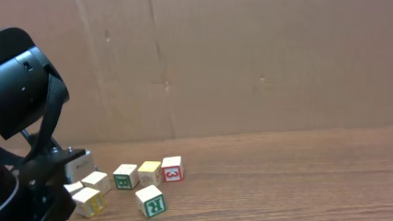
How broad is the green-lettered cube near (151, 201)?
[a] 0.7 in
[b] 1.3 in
[b] 1.3 in
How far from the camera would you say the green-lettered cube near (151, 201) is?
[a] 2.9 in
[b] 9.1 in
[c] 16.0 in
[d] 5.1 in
[c] 16.0 in
